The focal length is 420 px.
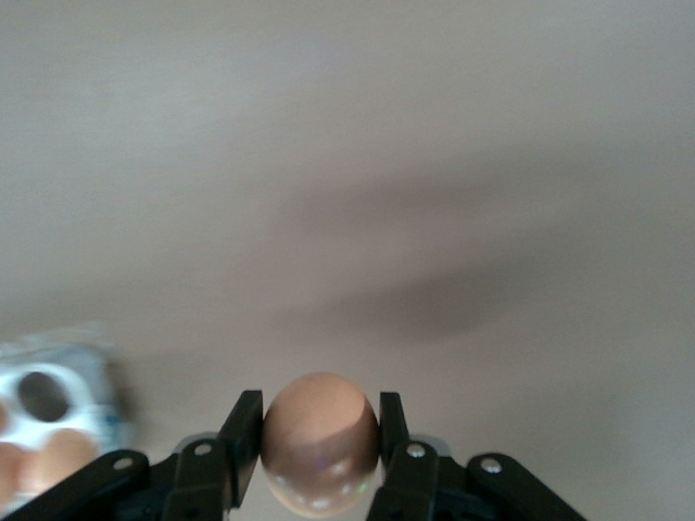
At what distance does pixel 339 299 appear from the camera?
0.972ft

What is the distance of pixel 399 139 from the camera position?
0.885 feet

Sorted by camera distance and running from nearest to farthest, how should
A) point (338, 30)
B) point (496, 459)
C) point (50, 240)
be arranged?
point (496, 459) < point (338, 30) < point (50, 240)

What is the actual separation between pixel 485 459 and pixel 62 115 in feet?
0.96

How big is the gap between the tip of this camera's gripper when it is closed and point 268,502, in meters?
0.23

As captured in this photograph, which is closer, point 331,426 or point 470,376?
point 331,426

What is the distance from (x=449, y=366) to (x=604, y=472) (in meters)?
0.17

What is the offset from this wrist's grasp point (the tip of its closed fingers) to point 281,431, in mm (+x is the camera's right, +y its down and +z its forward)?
(-13, -2, -20)

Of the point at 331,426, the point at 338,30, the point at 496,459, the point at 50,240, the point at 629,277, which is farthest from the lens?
the point at 629,277

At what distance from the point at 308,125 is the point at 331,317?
131 mm

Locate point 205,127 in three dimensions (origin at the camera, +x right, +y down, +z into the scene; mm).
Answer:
(-90, -84, 261)

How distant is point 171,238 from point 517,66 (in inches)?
9.80

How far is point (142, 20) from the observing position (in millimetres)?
244

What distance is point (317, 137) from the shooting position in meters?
0.27

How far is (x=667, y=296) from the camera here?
31.0cm

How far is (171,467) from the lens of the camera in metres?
0.11

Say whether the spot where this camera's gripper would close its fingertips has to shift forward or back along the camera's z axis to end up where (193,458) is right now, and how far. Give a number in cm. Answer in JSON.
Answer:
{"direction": "back", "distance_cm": 5.2}

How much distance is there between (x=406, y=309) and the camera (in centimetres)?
30.1

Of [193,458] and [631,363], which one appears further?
[631,363]

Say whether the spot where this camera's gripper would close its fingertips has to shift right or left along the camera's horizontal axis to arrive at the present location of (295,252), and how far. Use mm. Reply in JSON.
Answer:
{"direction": "left", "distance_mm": 26}

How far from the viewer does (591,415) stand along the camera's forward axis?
1.094 feet

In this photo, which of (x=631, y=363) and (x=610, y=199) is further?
(x=631, y=363)

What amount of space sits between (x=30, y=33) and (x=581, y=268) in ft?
1.26

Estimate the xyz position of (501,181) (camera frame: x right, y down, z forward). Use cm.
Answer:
(10.1, -5.4, 28.1)

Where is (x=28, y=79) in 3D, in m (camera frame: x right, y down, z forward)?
(-0.192, -0.109, 0.249)

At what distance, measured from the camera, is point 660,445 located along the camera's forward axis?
1.130 ft

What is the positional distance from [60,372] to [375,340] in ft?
0.69
